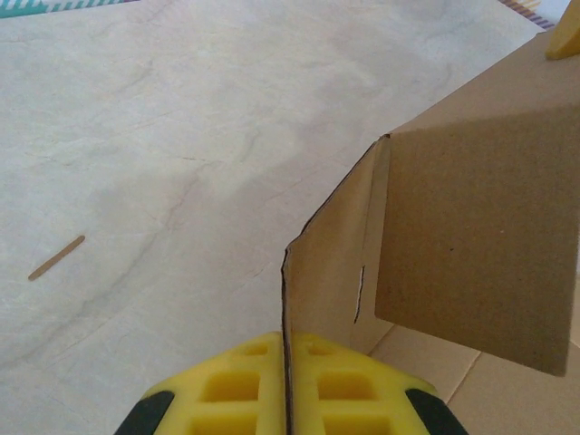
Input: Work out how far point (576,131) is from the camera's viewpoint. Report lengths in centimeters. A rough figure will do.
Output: 7
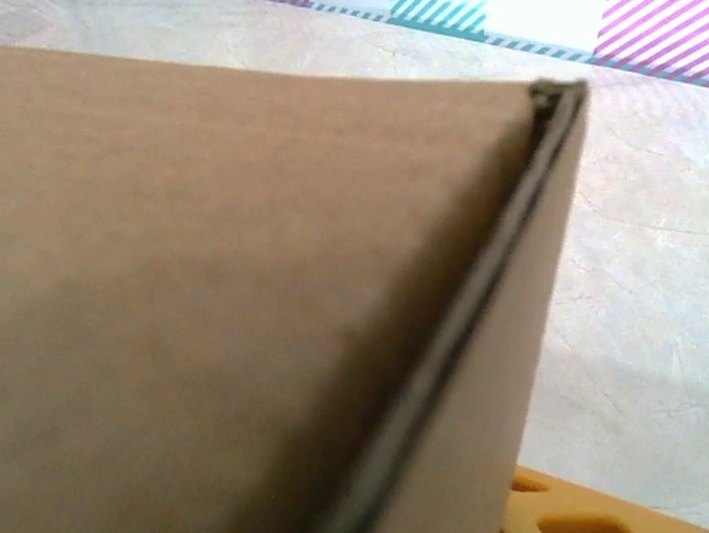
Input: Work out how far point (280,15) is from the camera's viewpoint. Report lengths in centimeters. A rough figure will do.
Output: 48
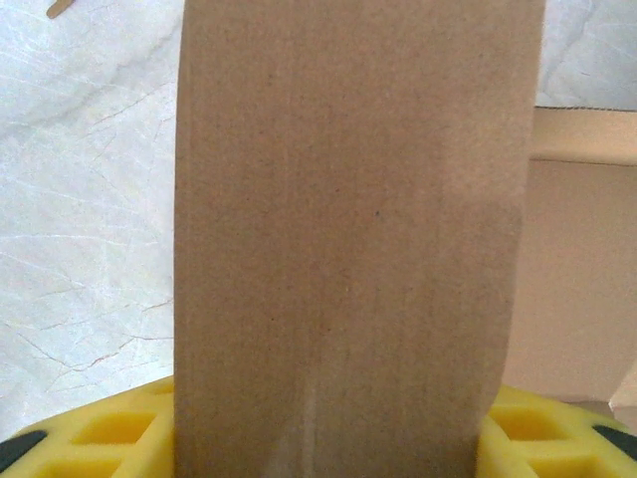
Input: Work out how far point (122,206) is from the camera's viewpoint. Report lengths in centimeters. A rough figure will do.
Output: 20
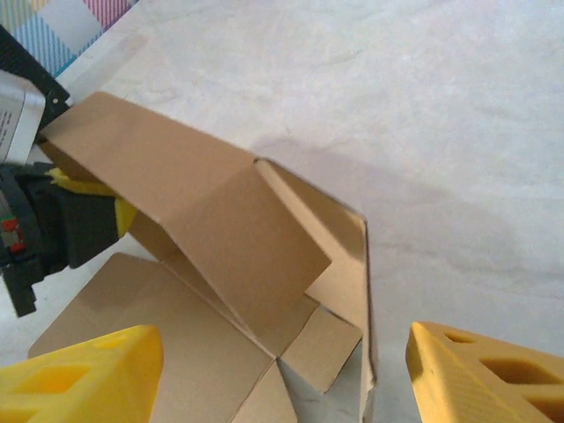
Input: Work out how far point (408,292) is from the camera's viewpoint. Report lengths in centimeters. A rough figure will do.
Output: 25
